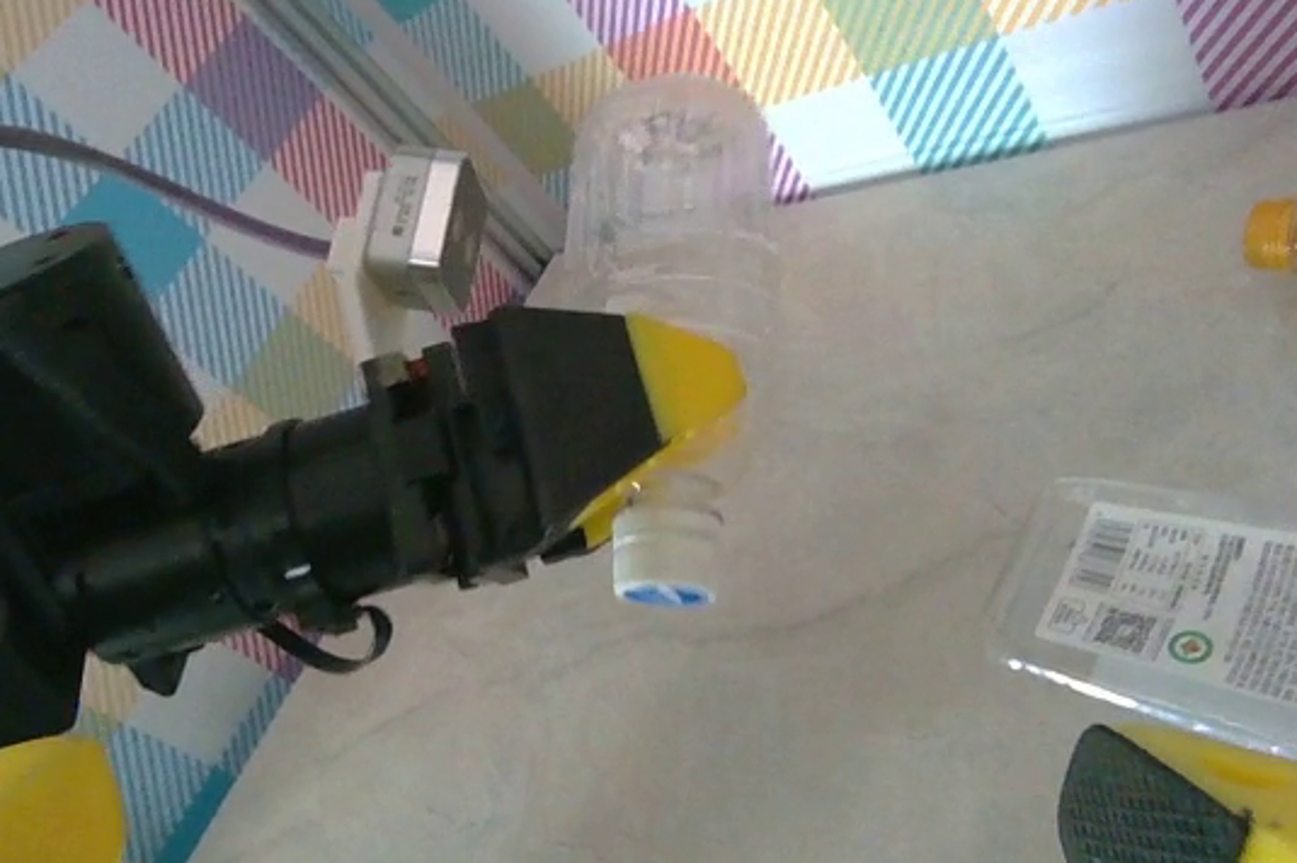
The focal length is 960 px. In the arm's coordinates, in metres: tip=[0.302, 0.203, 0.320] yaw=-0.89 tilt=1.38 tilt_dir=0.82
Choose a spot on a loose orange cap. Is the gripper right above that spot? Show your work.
Loose orange cap: at (1283, 233)
Spot straight below the gripper: below the picture
Error right in the picture ≈ 0.172 m
Error up in the picture ≈ 0.298 m
Picture right, in the arm's axes = (cos(yaw), sin(yaw)) = (cos(-0.89), sin(-0.89)) = (0.629, -0.777)
Picture up, in the arm's axes = (-sin(yaw), cos(yaw)) = (0.777, 0.629)
Move = error right × picture right + error up × picture up = 0.172 × (0.629, -0.777) + 0.298 × (0.777, 0.629) = (0.340, 0.054) m
New position = tip + move = (0.302, 0.203) + (0.340, 0.054) = (0.642, 0.257) m
Length of the move = √(0.340² + 0.054²) = 0.344 m
Lined up (within 0.02 m)? 0.344 ≥ 0.02, so no
